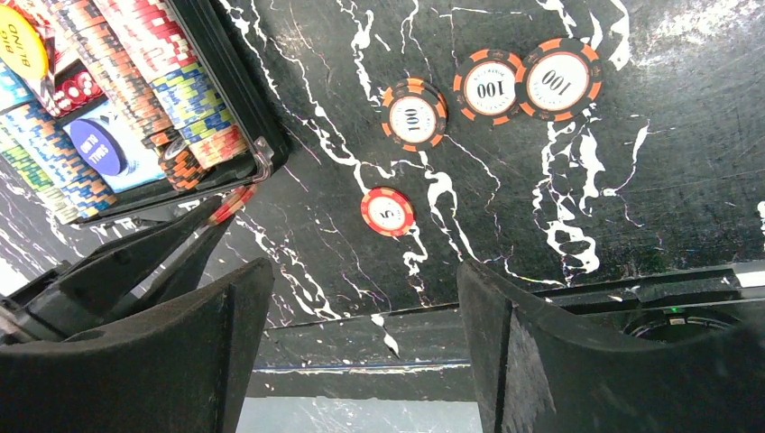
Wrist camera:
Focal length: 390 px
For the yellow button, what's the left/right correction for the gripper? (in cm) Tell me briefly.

It comes to 24.1 centimeters left.

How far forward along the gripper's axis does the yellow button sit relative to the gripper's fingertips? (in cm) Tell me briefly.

Around 18.7 centimeters to go.

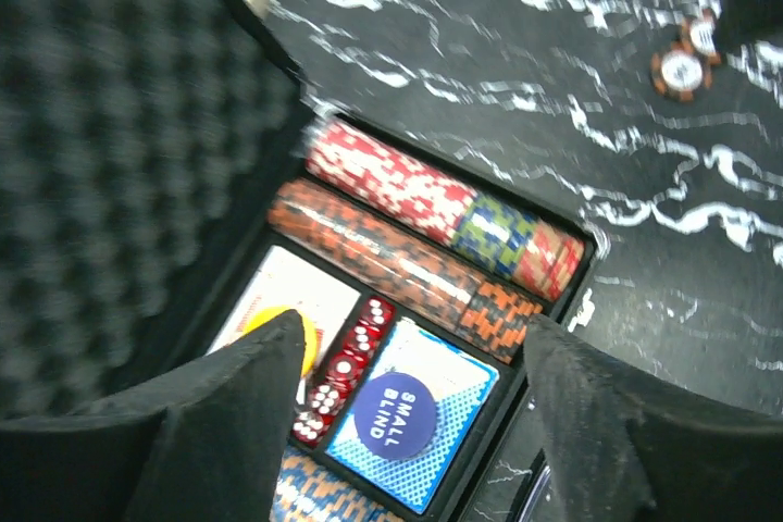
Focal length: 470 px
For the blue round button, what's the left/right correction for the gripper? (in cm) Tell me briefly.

It comes to 1.1 centimeters left.

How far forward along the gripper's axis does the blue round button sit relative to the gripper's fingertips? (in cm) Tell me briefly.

Around 2.6 centimeters to go.

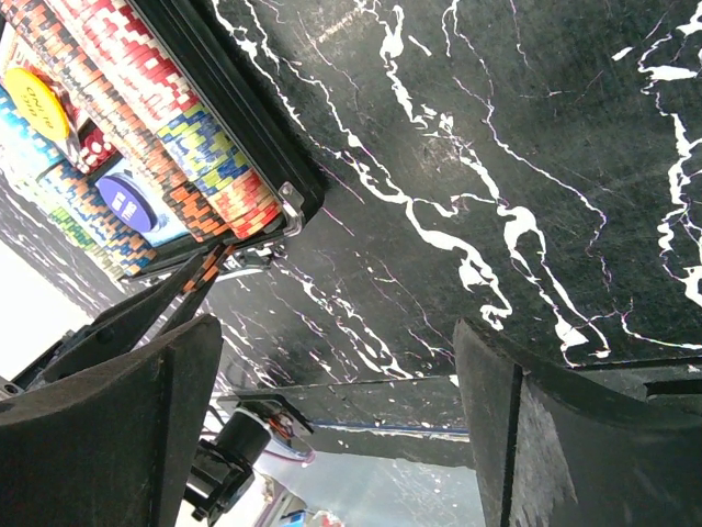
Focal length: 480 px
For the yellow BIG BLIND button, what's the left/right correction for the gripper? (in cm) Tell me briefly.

It comes to 19.7 centimeters left.

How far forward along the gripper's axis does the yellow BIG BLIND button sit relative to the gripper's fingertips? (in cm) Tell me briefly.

Around 19.7 centimeters to go.

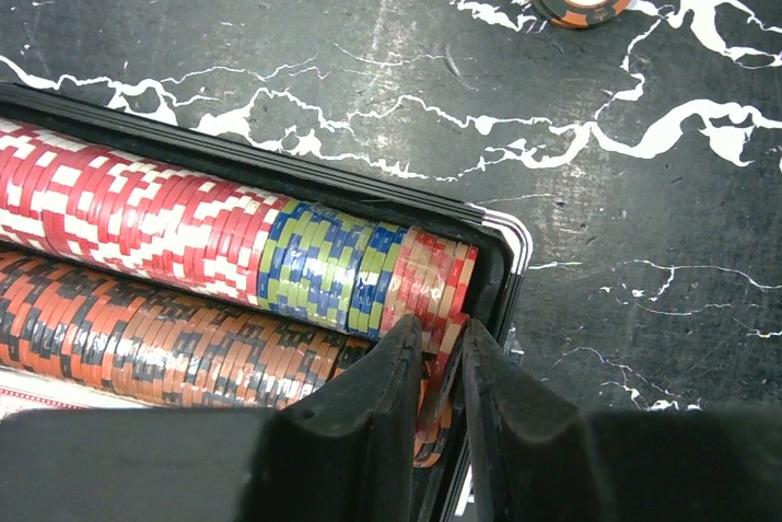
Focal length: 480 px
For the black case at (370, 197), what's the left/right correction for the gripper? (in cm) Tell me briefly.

It comes to 2.3 centimeters left.

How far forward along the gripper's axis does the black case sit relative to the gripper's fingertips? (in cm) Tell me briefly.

Around 3.6 centimeters to go.

